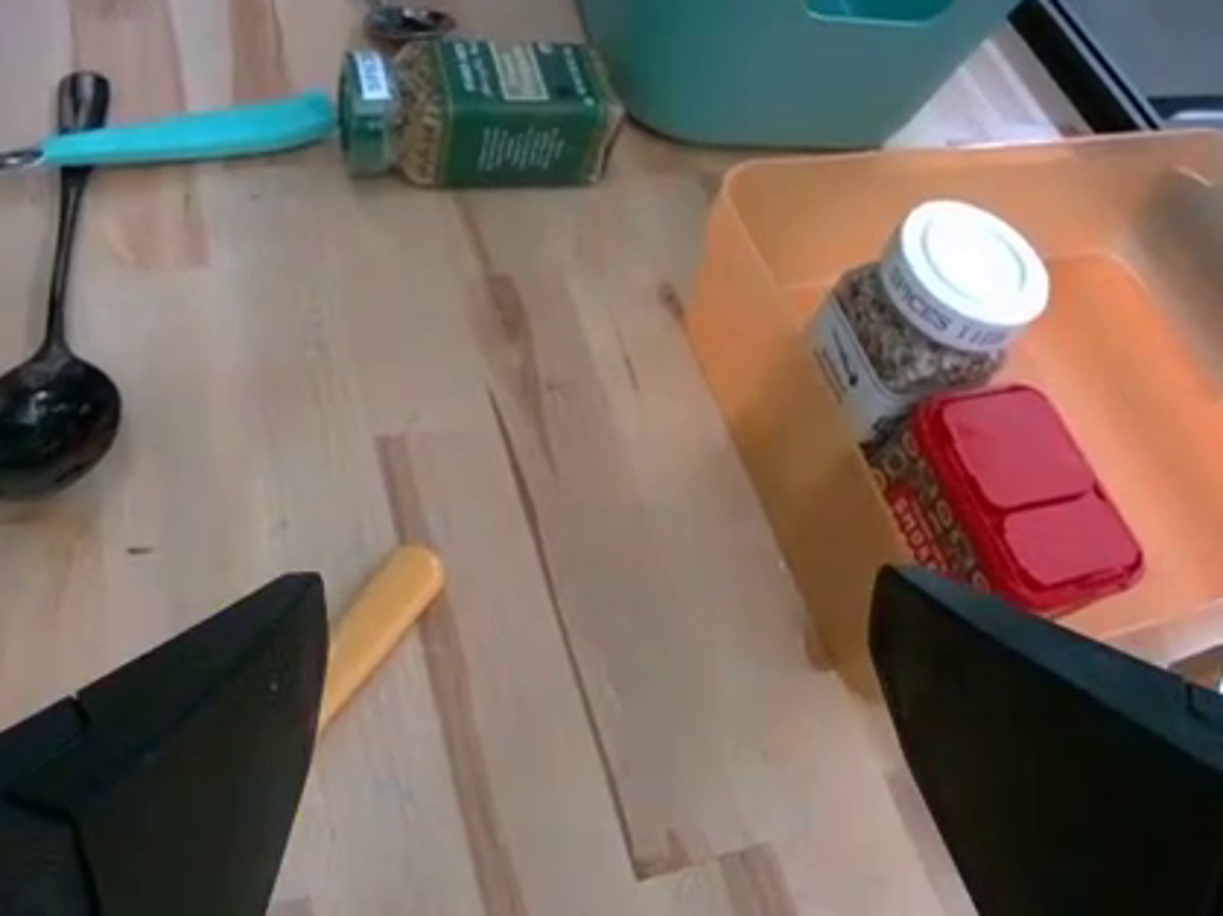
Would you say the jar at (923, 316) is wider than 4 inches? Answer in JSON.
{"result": false}

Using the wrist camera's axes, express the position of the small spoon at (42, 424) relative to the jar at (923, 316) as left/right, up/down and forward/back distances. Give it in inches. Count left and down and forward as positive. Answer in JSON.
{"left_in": 9.8, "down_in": 1.1, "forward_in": 0.6}

